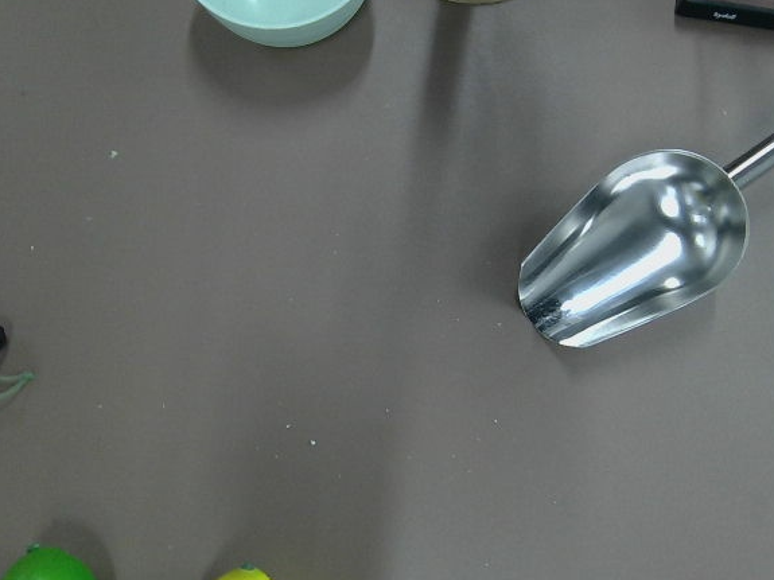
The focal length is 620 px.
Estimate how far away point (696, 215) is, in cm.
39.8
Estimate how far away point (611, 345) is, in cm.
41.1
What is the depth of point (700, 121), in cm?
44.2
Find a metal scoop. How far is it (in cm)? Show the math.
Pixel: (656, 236)
Edges: (662, 151), (725, 276)
Span in pixels = sqrt((725 - 662)^2 + (276 - 151)^2) = 140 px
True span ≈ 8.8 cm
Distance from the camera = focal length * true span / span in pixels = 620 * 8.8 / 140 = 39.0 cm
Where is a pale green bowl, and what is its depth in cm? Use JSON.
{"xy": [272, 6], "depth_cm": 46.0}
